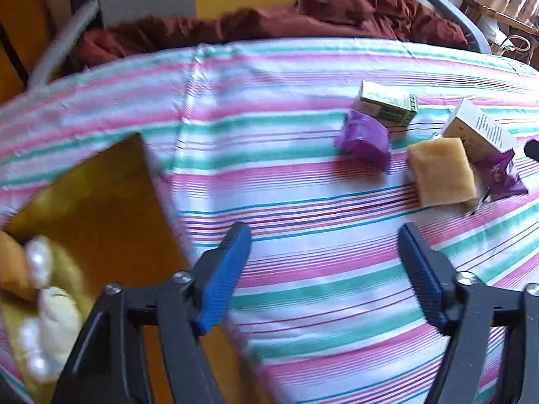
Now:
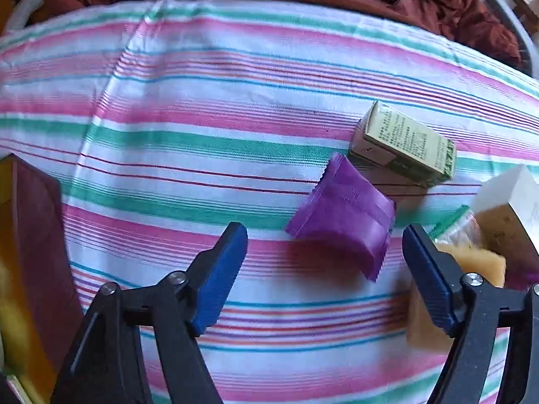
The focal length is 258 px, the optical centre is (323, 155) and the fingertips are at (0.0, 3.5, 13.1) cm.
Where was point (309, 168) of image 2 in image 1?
[335, 123]
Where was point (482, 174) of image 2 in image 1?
[443, 116]
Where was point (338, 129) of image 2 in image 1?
[345, 103]
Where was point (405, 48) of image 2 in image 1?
[373, 53]
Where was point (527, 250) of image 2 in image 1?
[484, 146]
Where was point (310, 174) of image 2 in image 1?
[337, 127]
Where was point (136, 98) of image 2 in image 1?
[212, 105]
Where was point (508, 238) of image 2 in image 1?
[467, 142]
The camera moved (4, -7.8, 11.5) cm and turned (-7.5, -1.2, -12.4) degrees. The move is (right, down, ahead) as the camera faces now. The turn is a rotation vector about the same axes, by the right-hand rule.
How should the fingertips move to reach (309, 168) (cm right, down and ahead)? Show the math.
Match in image 1: (335, 123)
Lens distortion: small
Without the rotation = (335, 123) rotated by (7.5, 1.2, 12.4) degrees = (351, 92)
Parallax in y = 92 - 168 = -76 px
Pixels from centre = 92 - 155 = -63 px
Depth = (focal length × move down - pixels from centre × move ahead) / parallax = (258 × (-7.8) - (-63) × 11.5) / (-76) = (-2012.4 - (-724.5)) / (-76) = -1287.9 / (-76) = 16.9 cm
Right of the camera = (x - centre x) × depth / focal length = (309 - 323) × 16.9 / 258 = -0.9 cm
Down from the camera = (y - centre y) × depth / focal length = (168 - 155) × 16.9 / 258 = 0.9 cm
From the fingertips = (right, down, depth) - fingertips = (-0.9, 0.9, 16.9) - (0.0, 3.5, 13.1) = (-0.9, -2.6, 3.8) cm
Between the fingers? no
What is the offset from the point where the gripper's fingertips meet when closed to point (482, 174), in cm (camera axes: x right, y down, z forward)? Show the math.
Match in image 1: (443, 116)
Lens distortion: too large to triangulate
Depth ≈ 20.9 cm
Right of the camera ≈ 15.0 cm
Down from the camera ≈ 1.7 cm
From the fingertips = (right, down, depth) - fingertips = (15.0, 1.7, 20.9) - (0.0, 3.5, 13.1) = (15.0, -1.8, 7.8) cm
Between the fingers? no
